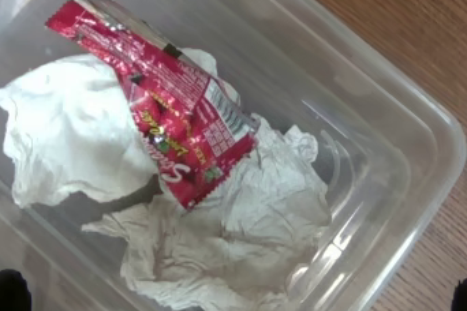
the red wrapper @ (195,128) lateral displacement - left 0.025 m
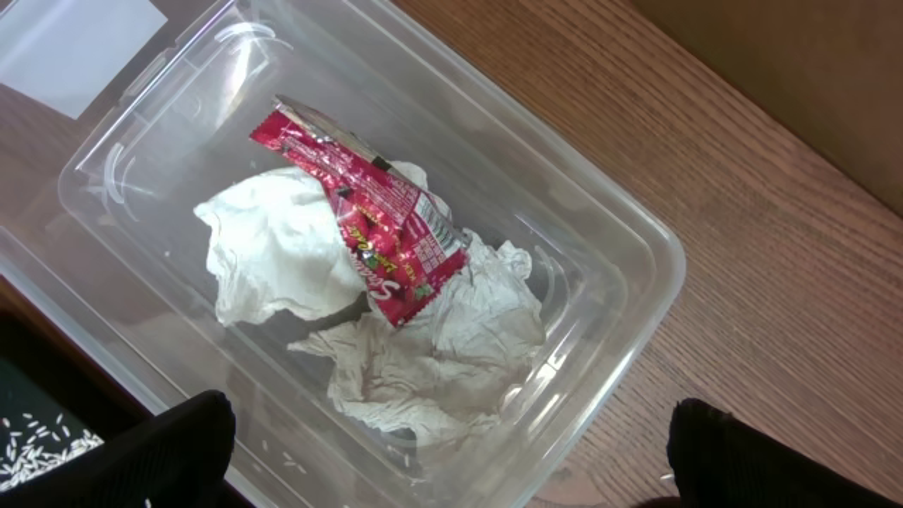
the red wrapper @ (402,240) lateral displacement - left 0.027 m
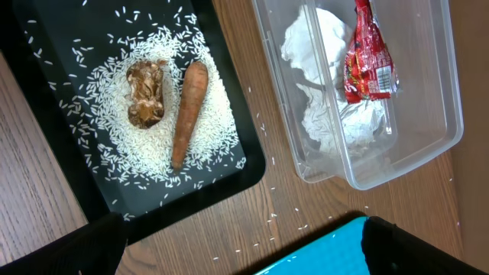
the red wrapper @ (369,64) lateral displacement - right 0.167 m
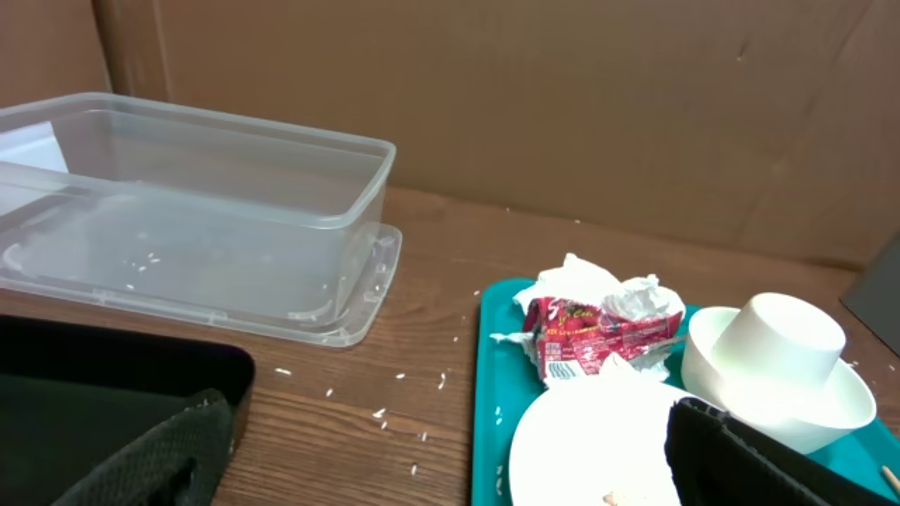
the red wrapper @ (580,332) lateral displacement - right 0.095 m
